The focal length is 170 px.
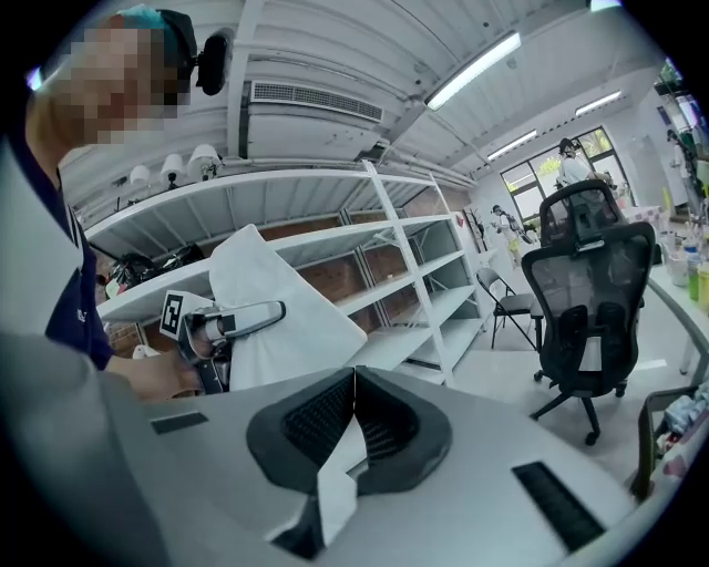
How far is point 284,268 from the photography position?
197 millimetres

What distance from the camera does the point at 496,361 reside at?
3.758 ft

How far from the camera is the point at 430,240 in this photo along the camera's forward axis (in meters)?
2.015

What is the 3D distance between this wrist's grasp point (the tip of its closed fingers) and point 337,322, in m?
0.075

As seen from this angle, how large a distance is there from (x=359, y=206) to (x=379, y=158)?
866mm

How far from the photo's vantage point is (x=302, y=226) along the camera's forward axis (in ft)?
4.770

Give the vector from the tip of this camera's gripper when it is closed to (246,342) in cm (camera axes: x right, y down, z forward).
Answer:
(-12.2, 1.6, 6.4)

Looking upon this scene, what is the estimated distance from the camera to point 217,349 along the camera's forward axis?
0.167 metres

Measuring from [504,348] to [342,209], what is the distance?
2.099 m

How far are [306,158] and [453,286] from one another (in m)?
2.223

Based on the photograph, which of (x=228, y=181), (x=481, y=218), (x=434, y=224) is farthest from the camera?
(x=481, y=218)

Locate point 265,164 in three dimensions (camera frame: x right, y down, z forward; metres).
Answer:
(-0.842, -1.111, 1.246)

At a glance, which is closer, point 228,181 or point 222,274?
point 222,274

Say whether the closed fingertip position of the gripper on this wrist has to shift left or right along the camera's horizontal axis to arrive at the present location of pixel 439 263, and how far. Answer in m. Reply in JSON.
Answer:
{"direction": "right", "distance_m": 0.719}

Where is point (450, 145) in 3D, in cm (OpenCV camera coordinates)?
(176.0, -259.6, 235.5)

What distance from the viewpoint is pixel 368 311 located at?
1.671m

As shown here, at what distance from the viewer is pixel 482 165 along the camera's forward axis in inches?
132.20

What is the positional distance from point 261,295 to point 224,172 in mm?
1791

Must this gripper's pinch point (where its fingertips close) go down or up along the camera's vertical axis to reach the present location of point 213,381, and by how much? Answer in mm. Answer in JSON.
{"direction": "down", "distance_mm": 61}

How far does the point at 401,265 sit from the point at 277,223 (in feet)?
4.758

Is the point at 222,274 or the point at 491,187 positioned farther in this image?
the point at 491,187

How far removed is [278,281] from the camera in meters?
0.195

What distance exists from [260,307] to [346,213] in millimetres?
1632

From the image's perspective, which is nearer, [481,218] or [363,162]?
[363,162]

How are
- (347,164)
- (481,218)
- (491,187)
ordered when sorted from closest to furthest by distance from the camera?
(347,164) → (481,218) → (491,187)

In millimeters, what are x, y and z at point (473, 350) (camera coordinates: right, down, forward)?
(1212, 687, 1458)

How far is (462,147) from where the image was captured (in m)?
2.468
